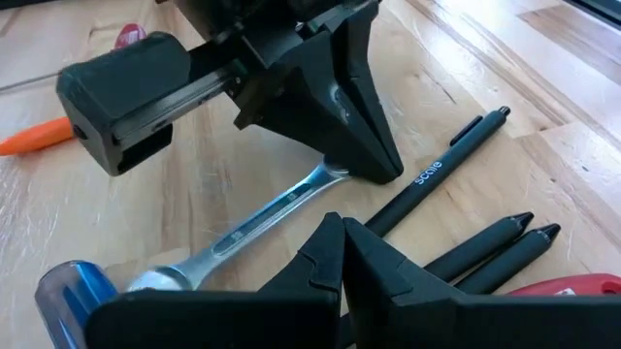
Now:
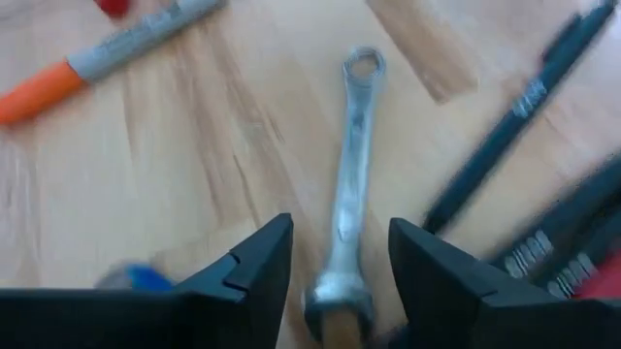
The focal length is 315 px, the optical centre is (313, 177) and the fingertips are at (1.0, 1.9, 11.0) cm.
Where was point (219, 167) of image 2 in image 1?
[175, 202]
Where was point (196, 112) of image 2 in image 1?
[168, 159]
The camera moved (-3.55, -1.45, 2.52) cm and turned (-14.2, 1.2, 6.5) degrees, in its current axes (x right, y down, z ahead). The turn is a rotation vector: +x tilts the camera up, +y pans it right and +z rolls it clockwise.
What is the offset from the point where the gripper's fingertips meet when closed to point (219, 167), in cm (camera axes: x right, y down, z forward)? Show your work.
Match in image 1: (175, 202)
Lens distortion: small
Without the rotation = (175, 202) rotated by (14.2, -1.2, -6.5) degrees = (166, 140)
Shift in x = 166 - 219 = -53 px
Pixels from centre = 166 - 313 = -147 px
Depth = (focal length * move right - pixels from centre * move ahead) / shift = (315 * (-3.55) - (-147) * 2.52) / (-53) = (-1118.25 - (-370.44)) / (-53) = -747.81 / (-53) = 14.1 cm
Right of the camera = (x - centre x) * depth / focal length = (219 - 313) * 14.1 / 315 = -4.2 cm
Down from the camera = (y - centre y) * depth / focal length = (167 - 177) * 14.1 / 315 = -0.4 cm
From the fingertips = (right, down, depth) - fingertips = (-4.2, -0.4, 14.1) - (1.0, 1.9, 11.0) = (-5.2, -2.3, 3.1) cm
If I closed now, would that point be between the fingertips? no
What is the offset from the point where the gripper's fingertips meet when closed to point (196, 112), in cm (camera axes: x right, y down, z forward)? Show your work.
Match in image 1: (168, 159)
Lens distortion: small
Without the rotation = (168, 159) rotated by (14.2, -1.2, -6.5) degrees = (148, 96)
Shift in x = 148 - 196 = -48 px
Pixels from centre = 148 - 313 = -165 px
Depth = (focal length * move right - pixels from centre * move ahead) / shift = (315 * (-3.55) - (-165) * 2.52) / (-48) = (-1118.25 - (-415.8)) / (-48) = -702.45 / (-48) = 14.6 cm
Right of the camera = (x - centre x) * depth / focal length = (196 - 313) * 14.6 / 315 = -5.4 cm
Down from the camera = (y - centre y) * depth / focal length = (112 - 177) * 14.6 / 315 = -3.0 cm
From the fingertips = (right, down, depth) - fingertips = (-5.4, -3.0, 14.6) - (1.0, 1.9, 11.0) = (-6.4, -4.9, 3.6) cm
If I closed now, would that point be between the fingertips? no
